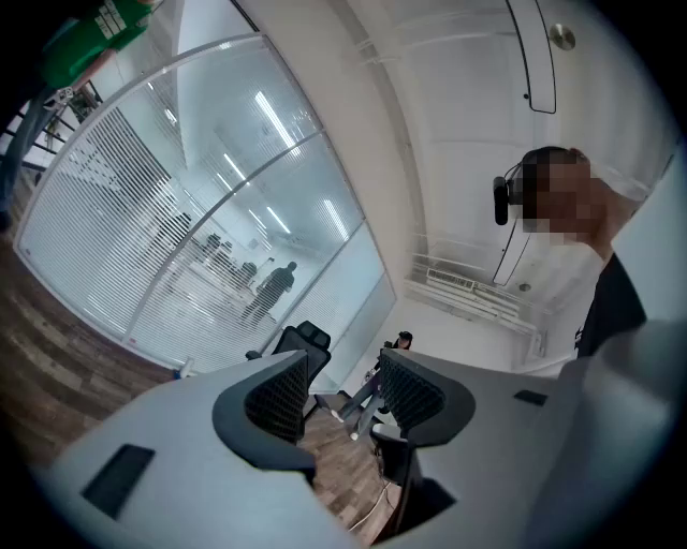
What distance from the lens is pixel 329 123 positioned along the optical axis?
106.1 cm

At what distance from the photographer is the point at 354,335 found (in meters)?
2.40

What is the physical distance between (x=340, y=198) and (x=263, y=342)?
1.51 metres

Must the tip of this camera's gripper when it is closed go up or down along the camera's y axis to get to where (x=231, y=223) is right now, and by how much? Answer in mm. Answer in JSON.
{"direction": "up", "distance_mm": 374}

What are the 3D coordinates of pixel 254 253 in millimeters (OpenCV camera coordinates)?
(-632, -143, 1068)

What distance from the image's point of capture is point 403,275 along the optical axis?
2983 millimetres

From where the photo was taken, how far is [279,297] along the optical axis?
131.9 cm

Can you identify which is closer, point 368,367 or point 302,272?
point 302,272

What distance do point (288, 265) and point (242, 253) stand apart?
1.260 feet

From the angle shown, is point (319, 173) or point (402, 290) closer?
point (319, 173)

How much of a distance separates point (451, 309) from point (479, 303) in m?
0.59

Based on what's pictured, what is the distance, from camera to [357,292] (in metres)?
2.11

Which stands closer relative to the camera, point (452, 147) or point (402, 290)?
point (452, 147)

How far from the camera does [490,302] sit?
2107mm

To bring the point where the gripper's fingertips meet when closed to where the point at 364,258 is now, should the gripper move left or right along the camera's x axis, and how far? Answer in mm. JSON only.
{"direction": "right", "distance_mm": 249}

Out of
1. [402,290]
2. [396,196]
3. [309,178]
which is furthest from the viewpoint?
[402,290]

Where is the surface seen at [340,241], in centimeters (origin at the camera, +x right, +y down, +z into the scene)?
(-2.8, -32.3, 161.7)

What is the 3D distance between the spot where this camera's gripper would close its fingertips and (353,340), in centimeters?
253.4

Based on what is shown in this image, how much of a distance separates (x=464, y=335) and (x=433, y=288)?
1056mm

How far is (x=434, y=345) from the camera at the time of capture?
2554 mm

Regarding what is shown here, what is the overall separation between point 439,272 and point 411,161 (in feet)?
6.16

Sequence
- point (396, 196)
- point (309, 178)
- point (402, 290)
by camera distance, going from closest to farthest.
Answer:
point (309, 178) < point (396, 196) < point (402, 290)

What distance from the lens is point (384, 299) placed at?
274.8 centimetres

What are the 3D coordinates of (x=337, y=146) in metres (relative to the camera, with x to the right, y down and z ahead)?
(-0.052, -1.111, 1.197)

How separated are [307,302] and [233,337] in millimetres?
724

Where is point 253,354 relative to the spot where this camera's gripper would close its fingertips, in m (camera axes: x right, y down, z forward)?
(-0.570, 0.455, 0.768)

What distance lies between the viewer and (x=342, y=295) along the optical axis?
1.91 meters
